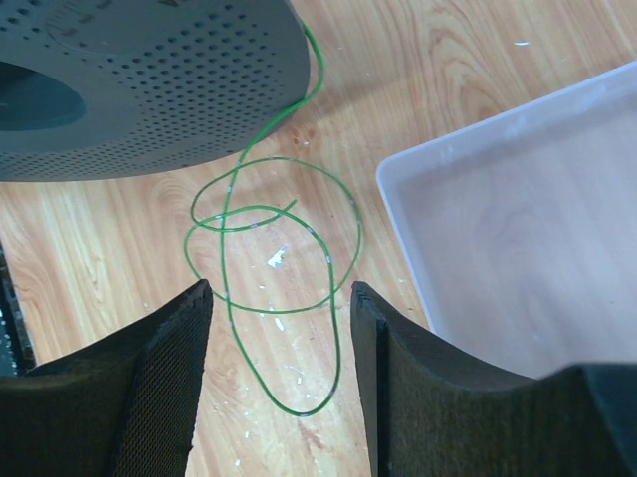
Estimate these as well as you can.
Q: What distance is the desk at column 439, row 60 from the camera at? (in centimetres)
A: 25.5 cm
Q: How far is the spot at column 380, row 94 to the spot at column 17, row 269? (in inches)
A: 12.6 in
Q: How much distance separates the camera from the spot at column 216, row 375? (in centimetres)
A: 29.2 cm
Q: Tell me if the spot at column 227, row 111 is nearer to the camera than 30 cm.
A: Yes
